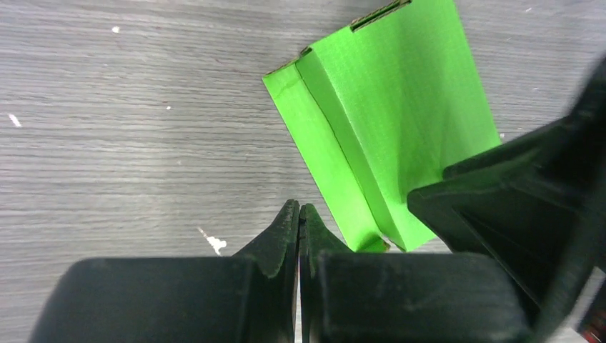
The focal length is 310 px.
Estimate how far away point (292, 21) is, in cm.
17.0
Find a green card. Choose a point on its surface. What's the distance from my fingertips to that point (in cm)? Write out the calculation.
Where the fingertips would meet: pixel (297, 210), depth: about 14.9 cm
Green card: pixel (379, 98), depth: about 15.7 cm
Ahead = object depth - fingertip depth = 15.7 - 14.9 = 0.8 cm
Right of the fingertips: about 4.2 cm
Down from the fingertips: about -5.6 cm
Total distance = sqrt(ahead^2 + right^2 + down^2) = sqrt(0.8^2 + 4.2^2 + (-5.6)^2) = 7.0 cm
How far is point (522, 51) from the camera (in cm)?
19.6
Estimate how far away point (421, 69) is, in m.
0.16
